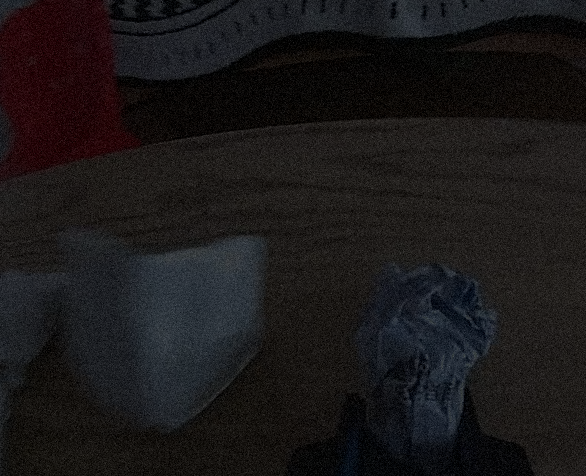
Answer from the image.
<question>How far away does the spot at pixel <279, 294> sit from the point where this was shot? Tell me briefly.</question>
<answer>Looks like 16.8cm.</answer>
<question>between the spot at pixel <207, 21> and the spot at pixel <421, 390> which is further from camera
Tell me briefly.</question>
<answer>The spot at pixel <207, 21>, by depth.</answer>
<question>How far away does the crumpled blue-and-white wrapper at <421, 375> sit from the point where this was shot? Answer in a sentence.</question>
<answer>The camera is 9.5cm from the crumpled blue-and-white wrapper at <421, 375>.</answer>
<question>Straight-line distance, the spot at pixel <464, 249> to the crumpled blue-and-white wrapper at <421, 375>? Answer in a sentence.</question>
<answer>They're about 7.7cm apart.</answer>
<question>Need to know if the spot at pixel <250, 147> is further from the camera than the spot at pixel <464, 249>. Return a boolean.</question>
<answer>true</answer>
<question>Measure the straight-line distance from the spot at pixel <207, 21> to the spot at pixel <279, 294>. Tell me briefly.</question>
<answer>About 72.0cm apart.</answer>
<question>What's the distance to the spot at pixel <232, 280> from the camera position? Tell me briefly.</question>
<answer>Roughly 11.3cm.</answer>
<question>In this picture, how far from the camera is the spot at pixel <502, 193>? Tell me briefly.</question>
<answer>Approximately 17.4cm.</answer>
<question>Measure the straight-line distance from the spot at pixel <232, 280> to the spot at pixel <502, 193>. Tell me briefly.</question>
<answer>Best guess: 12.0cm.</answer>
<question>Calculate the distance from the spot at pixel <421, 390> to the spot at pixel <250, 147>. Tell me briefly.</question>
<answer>18.1cm</answer>
